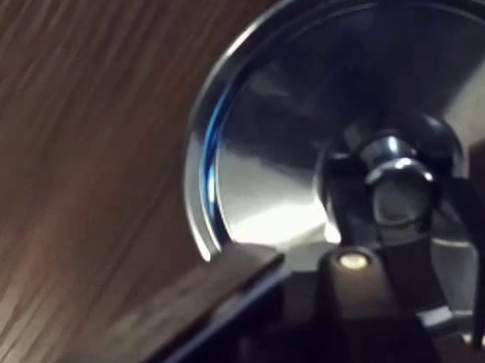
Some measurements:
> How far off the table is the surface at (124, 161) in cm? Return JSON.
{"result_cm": 0.0}
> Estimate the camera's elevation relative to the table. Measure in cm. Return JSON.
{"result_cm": 20.6}
